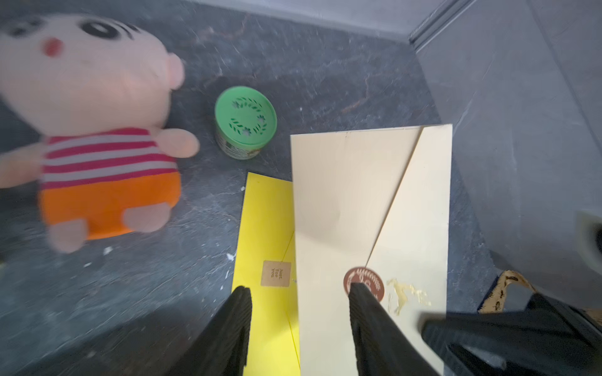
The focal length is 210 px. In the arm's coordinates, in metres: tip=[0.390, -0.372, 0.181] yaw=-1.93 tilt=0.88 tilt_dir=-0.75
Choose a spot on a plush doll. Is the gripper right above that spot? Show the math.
Plush doll: pixel (97, 130)
Going straight down, the gripper lands at: (238, 273)
Gap right in the picture ≈ -0.127 m
Gap up in the picture ≈ 0.103 m
Picture right, in the arm's axes = (cos(yaw), sin(yaw)) = (cos(-1.93), sin(-1.93)) = (-0.352, -0.936)
Picture up, in the arm's axes = (-sin(yaw), cos(yaw)) = (0.936, -0.352)
Move = gap right × picture right + gap up × picture up = -0.127 × (-0.352, -0.936) + 0.103 × (0.936, -0.352) = (0.141, 0.083) m
Goal = tip + move = (0.390, -0.372) + (0.141, 0.083) = (0.531, -0.289) m
Length of the move = √(0.141² + 0.083²) = 0.164 m
Lined up (within 0.02 m)? 0.164 ≥ 0.02, so no
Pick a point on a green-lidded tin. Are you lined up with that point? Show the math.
Green-lidded tin: pixel (246, 120)
Going straight down, the gripper lands at: (238, 273)
Gap right in the picture ≈ -0.014 m (measured parallel to the ground, though from here the point appears right of the landing spot)
Gap up in the picture ≈ 0.153 m
Picture right, in the arm's axes = (cos(yaw), sin(yaw)) = (cos(-1.93), sin(-1.93)) = (-0.352, -0.936)
Picture up, in the arm's axes = (-sin(yaw), cos(yaw)) = (0.936, -0.352)
Move = gap right × picture right + gap up × picture up = -0.014 × (-0.352, -0.936) + 0.153 × (0.936, -0.352) = (0.148, -0.041) m
Goal = tip + move = (0.390, -0.372) + (0.148, -0.041) = (0.538, -0.413) m
Length of the move = √(0.148² + (-0.041)²) = 0.154 m
Lined up (within 0.02 m)? 0.154 ≥ 0.02, so no
